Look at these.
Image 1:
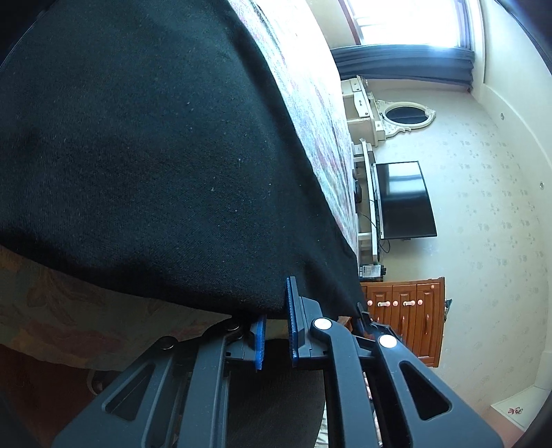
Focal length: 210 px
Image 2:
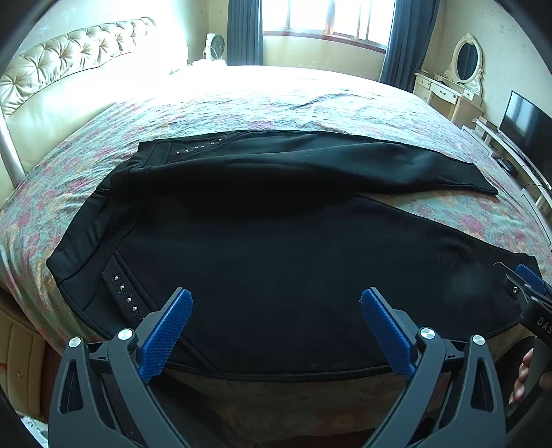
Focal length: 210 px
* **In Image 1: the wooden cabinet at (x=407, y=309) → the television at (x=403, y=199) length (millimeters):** 986
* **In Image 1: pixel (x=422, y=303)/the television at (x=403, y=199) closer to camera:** pixel (x=422, y=303)
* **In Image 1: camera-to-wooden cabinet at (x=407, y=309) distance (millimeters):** 1188
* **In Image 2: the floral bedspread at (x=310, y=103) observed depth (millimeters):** 553
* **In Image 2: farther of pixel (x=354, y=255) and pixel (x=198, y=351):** pixel (x=354, y=255)
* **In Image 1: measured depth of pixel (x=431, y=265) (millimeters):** 1537
